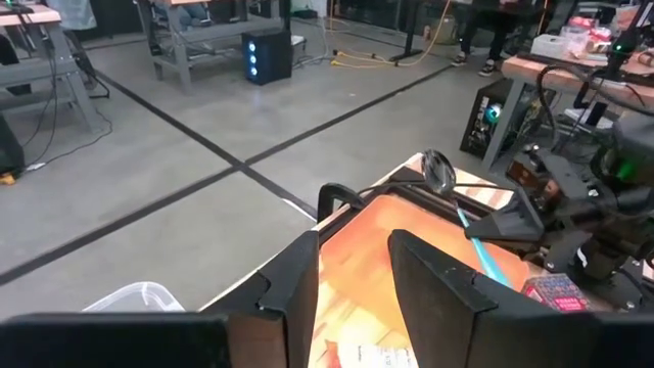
How far to go forward till I'm level with the red ramen packet at pixel (343, 353)? [centimetres] Return JSON.
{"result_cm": 20.7}
